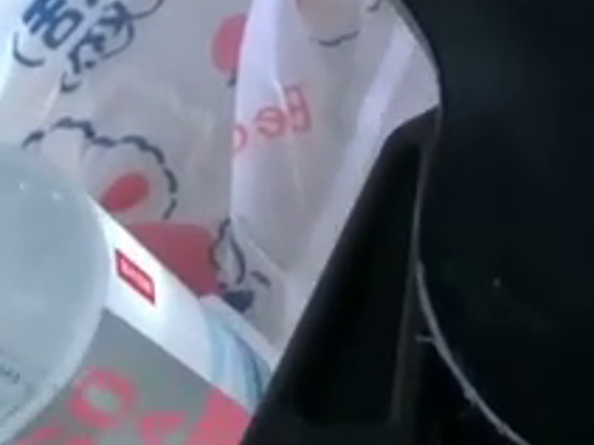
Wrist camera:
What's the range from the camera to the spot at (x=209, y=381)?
I'd estimate 20.8 cm.
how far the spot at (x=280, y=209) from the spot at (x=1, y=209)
Around 17.0 cm.
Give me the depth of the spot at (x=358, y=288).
That's 9.6 cm.
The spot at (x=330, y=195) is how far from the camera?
Roughly 32.7 cm from the viewpoint.
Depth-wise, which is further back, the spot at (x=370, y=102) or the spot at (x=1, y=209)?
I'd go with the spot at (x=370, y=102).
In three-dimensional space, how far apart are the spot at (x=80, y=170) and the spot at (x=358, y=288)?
Best guess: 26.5 cm.
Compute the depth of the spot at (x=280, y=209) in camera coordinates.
It's 32.0 cm away.
